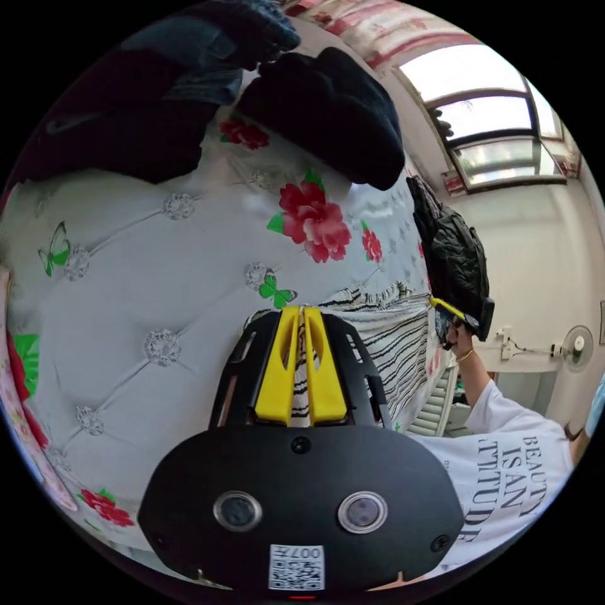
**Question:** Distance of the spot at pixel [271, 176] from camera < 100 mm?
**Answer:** no

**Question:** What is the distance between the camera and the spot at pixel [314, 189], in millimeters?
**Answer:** 263 mm

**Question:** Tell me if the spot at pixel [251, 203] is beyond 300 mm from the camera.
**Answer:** no

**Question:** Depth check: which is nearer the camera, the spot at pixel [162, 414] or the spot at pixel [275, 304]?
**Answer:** the spot at pixel [162, 414]

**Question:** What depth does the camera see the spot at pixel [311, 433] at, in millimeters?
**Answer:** 49 mm

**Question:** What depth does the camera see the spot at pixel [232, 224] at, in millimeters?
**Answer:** 176 mm

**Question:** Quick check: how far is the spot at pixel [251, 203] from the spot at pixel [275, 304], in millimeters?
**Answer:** 130 mm

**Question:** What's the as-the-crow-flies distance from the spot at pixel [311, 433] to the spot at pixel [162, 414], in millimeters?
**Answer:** 163 mm

